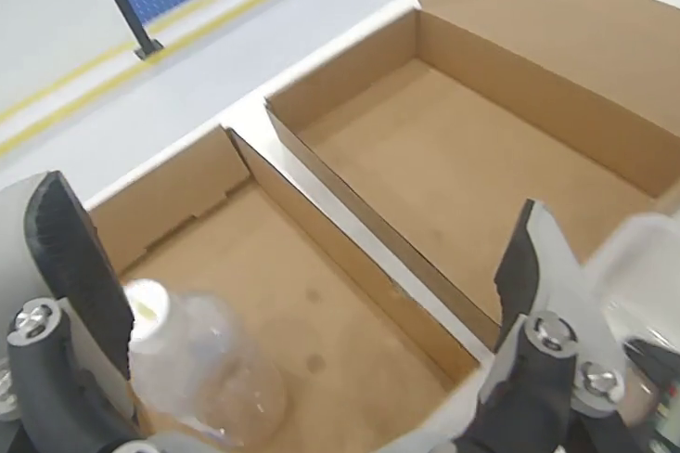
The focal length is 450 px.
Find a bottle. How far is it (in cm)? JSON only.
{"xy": [196, 365], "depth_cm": 22.4}
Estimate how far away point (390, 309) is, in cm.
34.0
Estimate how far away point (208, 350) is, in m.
0.225
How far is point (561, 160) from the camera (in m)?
0.410
